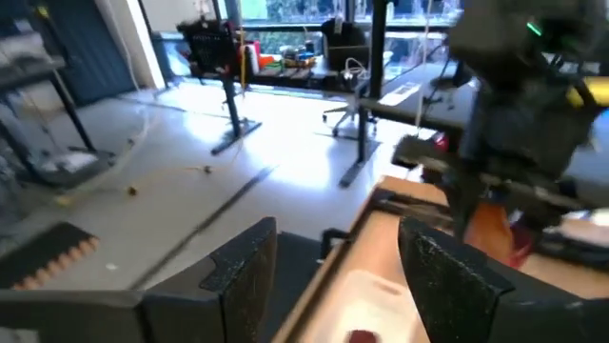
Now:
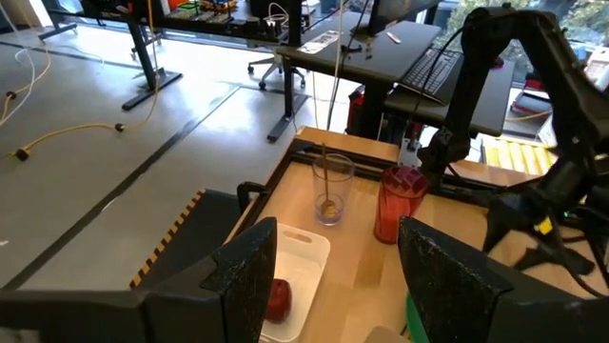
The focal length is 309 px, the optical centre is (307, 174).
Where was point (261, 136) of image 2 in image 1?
[333, 181]
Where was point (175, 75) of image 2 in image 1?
[256, 124]
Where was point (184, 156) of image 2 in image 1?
[261, 197]
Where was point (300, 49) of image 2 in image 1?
[380, 101]
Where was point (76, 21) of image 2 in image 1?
[181, 81]
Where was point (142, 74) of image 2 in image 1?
[229, 123]
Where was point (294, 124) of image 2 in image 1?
[367, 170]
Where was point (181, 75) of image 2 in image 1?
[260, 124]
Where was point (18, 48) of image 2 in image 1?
[138, 103]
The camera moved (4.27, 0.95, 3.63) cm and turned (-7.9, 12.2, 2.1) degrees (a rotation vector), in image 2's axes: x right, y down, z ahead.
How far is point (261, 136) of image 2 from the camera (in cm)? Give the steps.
In image 1: (333, 181)
Lens distortion: small
Without the rotation = (333, 181) rotated by (7.9, -12.2, -2.1) degrees = (266, 138)
Disparity in x = 266 - 261 = 5 px, too small to triangulate
Depth ~ 235.6 cm
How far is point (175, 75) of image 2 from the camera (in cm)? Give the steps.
In image 1: (256, 124)
Lens distortion: small
Without the rotation = (256, 124) rotated by (7.9, -12.2, -2.1) degrees = (179, 78)
Disparity in x = 179 - 175 = 4 px, too small to triangulate
Depth ~ 299.0 cm
